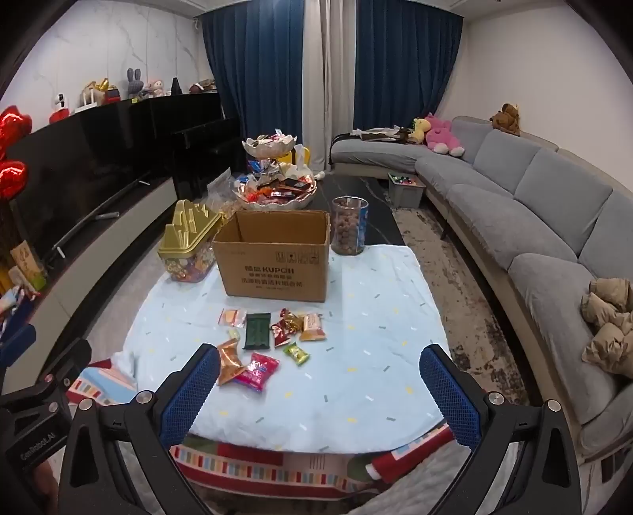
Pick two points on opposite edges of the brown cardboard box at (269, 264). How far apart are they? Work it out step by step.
Real span ≈ 20.4 cm
Edge pixels: (268, 298), (272, 212)
Span in the image = sqrt((272 - 268)^2 + (298 - 212)^2) = 86 px
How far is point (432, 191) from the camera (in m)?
1.59
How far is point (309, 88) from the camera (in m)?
2.11
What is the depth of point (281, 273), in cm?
48.5
